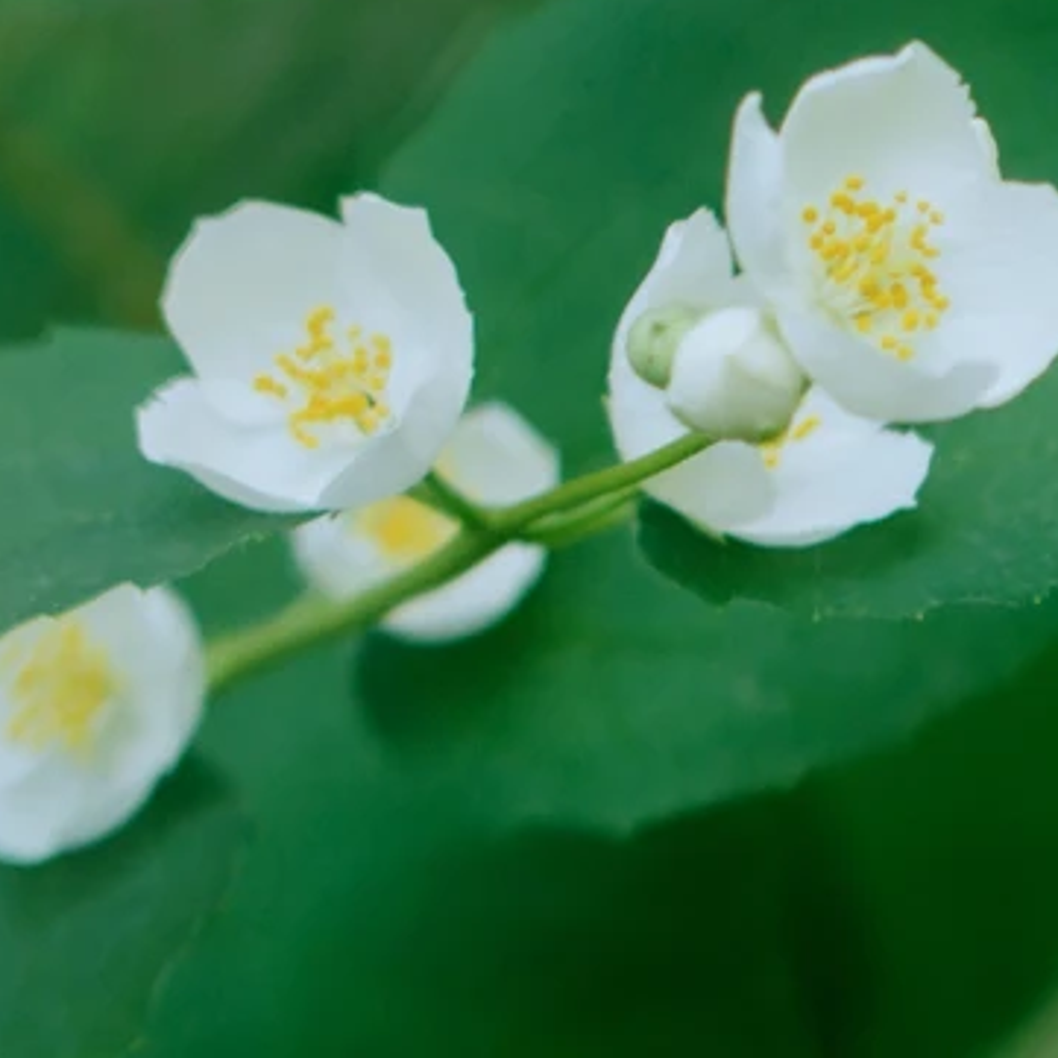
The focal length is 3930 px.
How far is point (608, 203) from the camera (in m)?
0.326
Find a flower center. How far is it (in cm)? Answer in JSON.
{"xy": [880, 262], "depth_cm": 29.7}
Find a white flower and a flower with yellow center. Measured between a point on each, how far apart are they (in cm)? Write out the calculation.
White flower: at (904, 241), depth ≈ 29.8 cm
Flower with yellow center: at (54, 722), depth ≈ 31.4 cm
Difference across the image ≈ 7.9 cm
Depth difference = 31.4 - 29.8 = 1.6 cm
Distance = √(difference across the image² + depth difference²) = √(7.9² + 1.6²) = 8.1 cm
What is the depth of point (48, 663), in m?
0.314
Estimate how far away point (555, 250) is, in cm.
32.4
